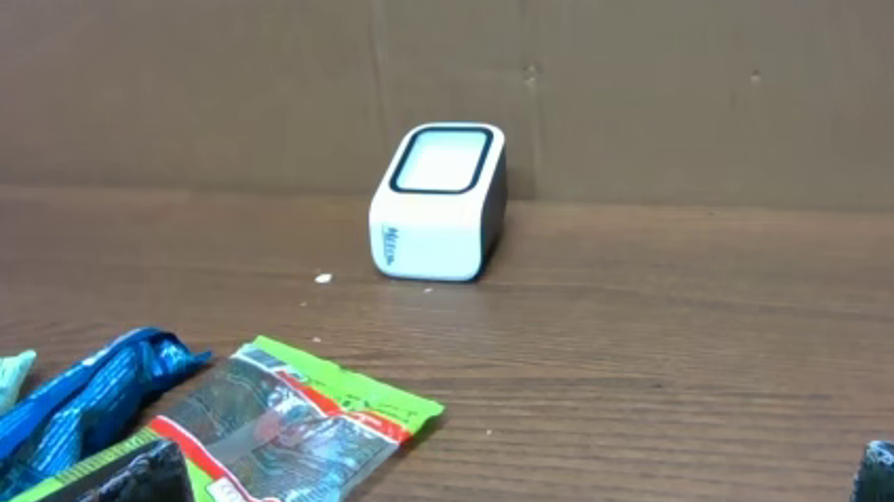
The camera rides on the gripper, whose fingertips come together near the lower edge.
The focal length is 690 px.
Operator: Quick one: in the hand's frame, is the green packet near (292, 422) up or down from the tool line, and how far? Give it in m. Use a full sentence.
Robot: The up/down move of the end effector in its own frame that lines it up with the green packet near (292, 422) is 0.175 meters down.
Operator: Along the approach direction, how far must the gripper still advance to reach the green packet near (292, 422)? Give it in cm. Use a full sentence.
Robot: Moving straight along its axis, the tool tip reaches the level of the green packet near (292, 422) after 21.5 centimeters.
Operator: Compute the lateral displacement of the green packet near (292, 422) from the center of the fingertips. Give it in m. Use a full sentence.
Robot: The off-center distance of the green packet near (292, 422) from the gripper centerline is 0.121 meters left.
